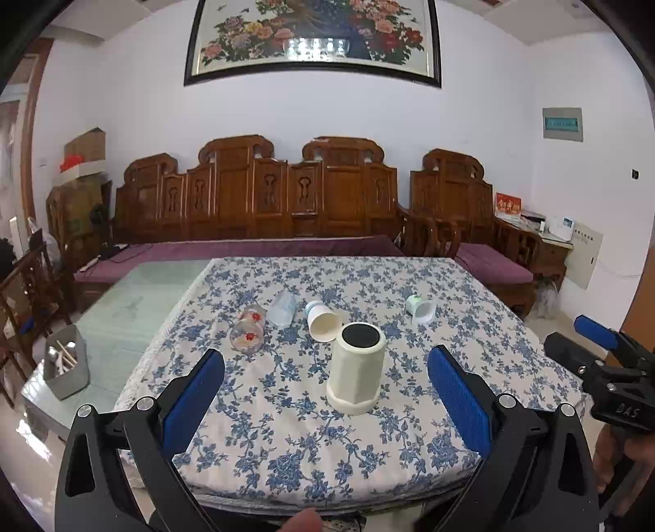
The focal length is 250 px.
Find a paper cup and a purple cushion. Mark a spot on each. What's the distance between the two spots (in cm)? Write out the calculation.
Paper cup: pixel (324, 324), depth ≈ 51.9 cm
Purple cushion: pixel (490, 267), depth ≈ 116.6 cm
Difference in the image plane ≈ 90.9 cm
Depth difference = 116.6 − 51.9 = 64.7 cm
Total distance = √(difference in the image plane² + depth difference²) = √(90.9² + 64.7²) = 111.6 cm
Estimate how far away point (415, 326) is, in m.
0.58
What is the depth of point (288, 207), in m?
1.53
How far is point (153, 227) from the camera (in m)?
1.49
